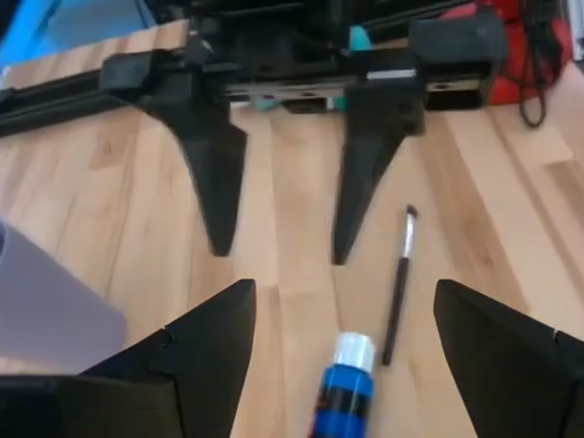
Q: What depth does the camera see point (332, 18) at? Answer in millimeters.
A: approx. 165 millimetres
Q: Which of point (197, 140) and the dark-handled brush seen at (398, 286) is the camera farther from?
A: the dark-handled brush seen at (398, 286)
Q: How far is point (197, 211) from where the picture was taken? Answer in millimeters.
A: approx. 392 millimetres
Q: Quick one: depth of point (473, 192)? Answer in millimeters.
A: approx. 325 millimetres
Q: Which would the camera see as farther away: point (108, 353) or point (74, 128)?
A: point (74, 128)
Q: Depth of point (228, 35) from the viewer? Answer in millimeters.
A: approx. 174 millimetres
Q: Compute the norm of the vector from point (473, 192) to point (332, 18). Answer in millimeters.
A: approx. 220 millimetres
